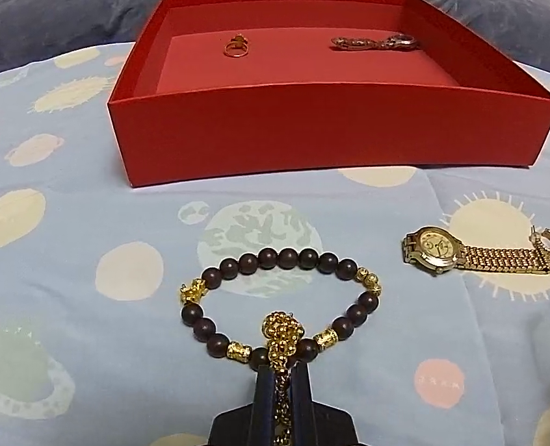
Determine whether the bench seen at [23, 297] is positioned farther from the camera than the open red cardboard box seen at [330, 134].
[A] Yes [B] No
[B] No
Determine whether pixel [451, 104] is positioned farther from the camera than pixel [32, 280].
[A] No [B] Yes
[B] Yes
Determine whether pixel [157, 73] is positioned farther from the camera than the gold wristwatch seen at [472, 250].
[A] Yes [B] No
[A] Yes
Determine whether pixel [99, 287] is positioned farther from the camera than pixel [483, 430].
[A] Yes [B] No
[A] Yes
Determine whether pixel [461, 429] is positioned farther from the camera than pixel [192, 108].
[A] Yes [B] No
[B] No
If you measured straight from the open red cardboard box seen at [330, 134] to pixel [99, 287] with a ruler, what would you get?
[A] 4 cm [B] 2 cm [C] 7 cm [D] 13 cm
[D] 13 cm
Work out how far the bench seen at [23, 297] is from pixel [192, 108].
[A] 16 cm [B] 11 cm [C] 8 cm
[B] 11 cm
